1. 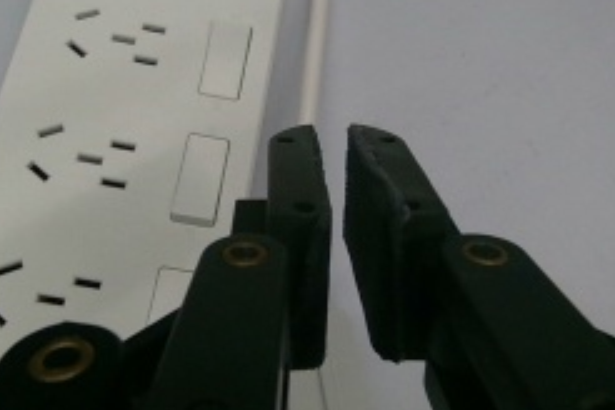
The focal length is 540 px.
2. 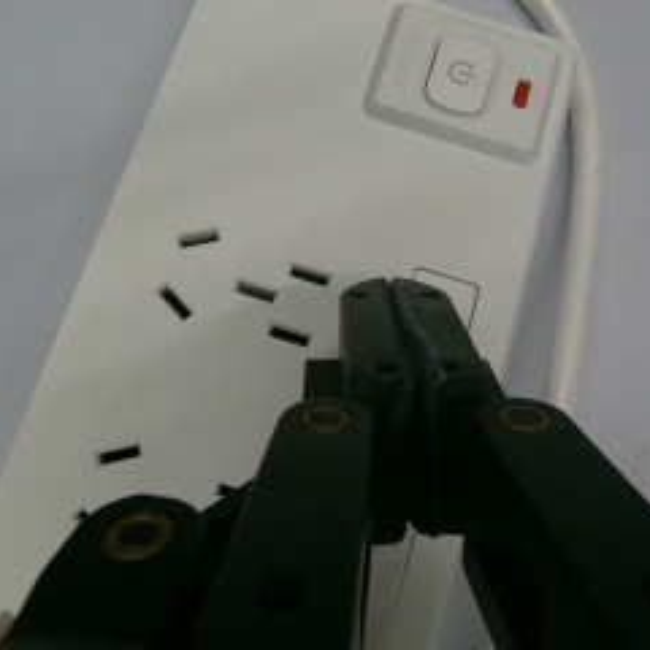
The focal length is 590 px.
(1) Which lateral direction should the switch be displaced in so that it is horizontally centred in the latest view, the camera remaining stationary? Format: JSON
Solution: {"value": "left"}
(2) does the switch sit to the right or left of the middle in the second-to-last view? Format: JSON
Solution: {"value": "left"}
